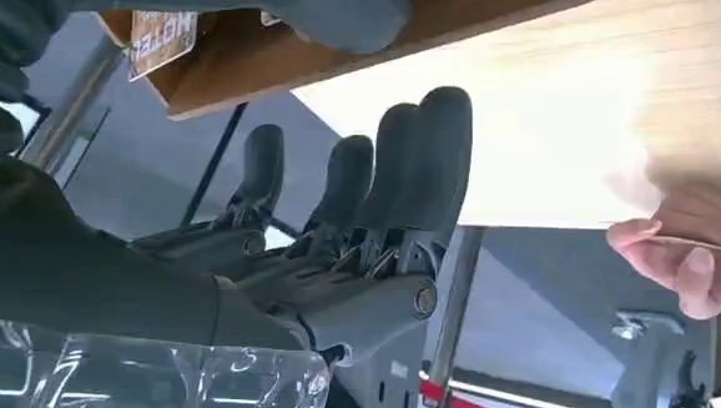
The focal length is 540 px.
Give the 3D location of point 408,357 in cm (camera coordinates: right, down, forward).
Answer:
(12.2, 38.3, 137.0)

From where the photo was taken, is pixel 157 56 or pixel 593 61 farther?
pixel 593 61

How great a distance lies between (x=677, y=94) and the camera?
318mm

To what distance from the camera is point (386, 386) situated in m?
1.306

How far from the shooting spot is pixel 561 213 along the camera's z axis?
515 millimetres

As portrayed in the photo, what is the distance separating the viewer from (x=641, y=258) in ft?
1.290

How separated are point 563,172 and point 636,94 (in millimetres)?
126

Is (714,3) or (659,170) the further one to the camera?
(659,170)

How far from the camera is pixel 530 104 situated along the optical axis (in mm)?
375

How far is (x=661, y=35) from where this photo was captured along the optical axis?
0.278 metres

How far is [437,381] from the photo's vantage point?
1834 millimetres

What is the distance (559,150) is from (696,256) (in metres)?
0.123

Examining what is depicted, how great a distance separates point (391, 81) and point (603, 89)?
0.151m

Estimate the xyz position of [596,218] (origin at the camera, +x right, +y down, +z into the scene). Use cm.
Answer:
(22.4, 1.4, 50.0)

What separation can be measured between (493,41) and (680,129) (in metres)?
0.144

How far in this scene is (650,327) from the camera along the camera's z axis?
10.542 ft

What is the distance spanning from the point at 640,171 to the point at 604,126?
0.213 ft

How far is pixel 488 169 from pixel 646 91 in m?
0.178

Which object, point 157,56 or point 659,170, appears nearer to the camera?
point 157,56

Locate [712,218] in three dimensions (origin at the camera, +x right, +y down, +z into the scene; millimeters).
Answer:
(250, 11, 369)

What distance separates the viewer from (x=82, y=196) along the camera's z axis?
3.224 m
